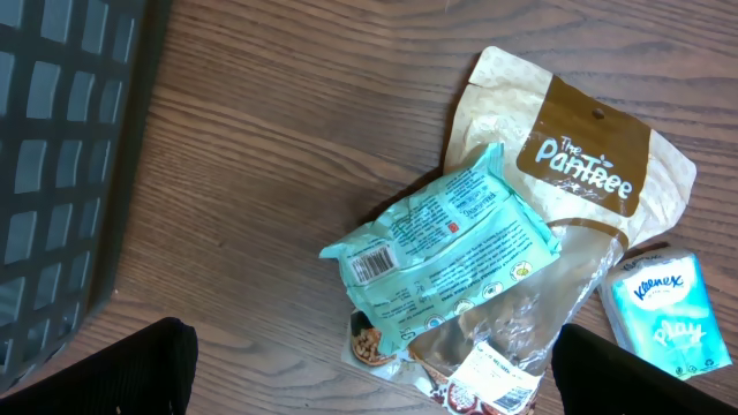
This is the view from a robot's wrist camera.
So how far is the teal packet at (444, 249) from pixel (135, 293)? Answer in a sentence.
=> In the real scene, the teal packet at (444, 249) and pixel (135, 293) are separated by 24.5 cm, point to point.
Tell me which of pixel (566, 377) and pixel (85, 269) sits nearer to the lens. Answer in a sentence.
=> Between pixel (566, 377) and pixel (85, 269), the lens is nearest to pixel (566, 377).
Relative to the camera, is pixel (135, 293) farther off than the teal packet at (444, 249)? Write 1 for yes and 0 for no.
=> 1
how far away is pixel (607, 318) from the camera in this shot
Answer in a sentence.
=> The camera sees pixel (607, 318) at a depth of 25.4 cm.
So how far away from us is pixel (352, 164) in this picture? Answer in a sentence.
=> The photo places pixel (352, 164) at a depth of 25.9 cm.
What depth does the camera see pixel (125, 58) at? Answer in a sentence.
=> Pixel (125, 58) is at a depth of 21.7 cm.
